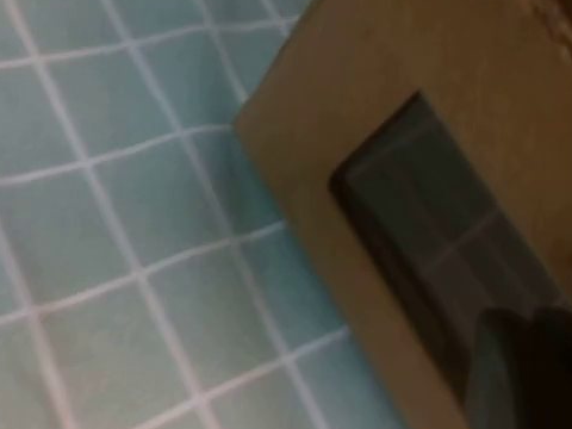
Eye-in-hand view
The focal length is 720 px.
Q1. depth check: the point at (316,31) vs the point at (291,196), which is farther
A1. The point at (291,196), it's more distant.

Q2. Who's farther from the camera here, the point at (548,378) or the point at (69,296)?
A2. That would be the point at (69,296).

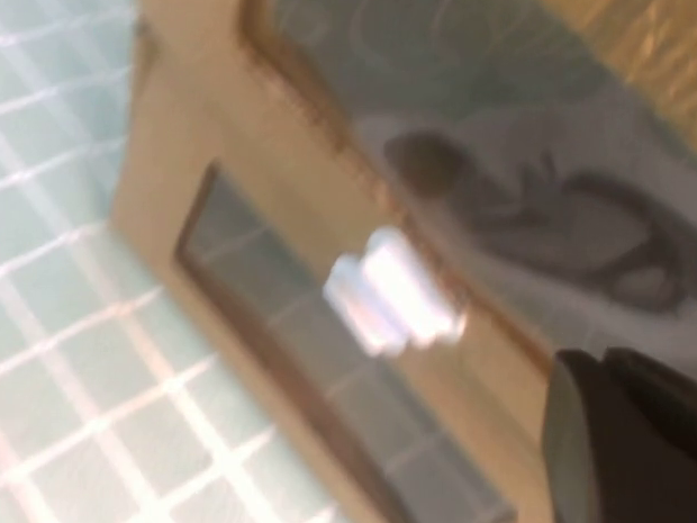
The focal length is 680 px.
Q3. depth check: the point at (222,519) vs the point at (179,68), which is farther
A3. The point at (222,519), it's more distant.

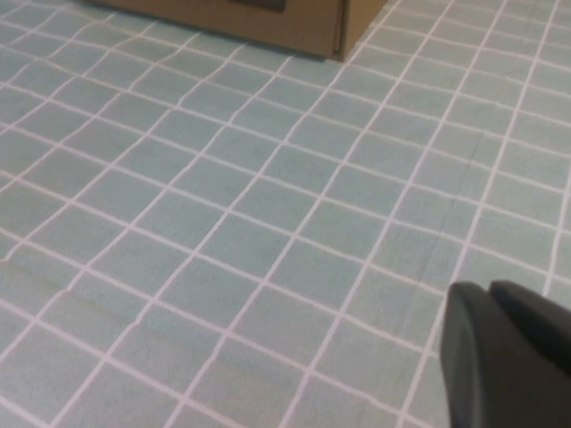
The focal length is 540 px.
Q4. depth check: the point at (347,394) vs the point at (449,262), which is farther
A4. The point at (449,262), it's more distant.

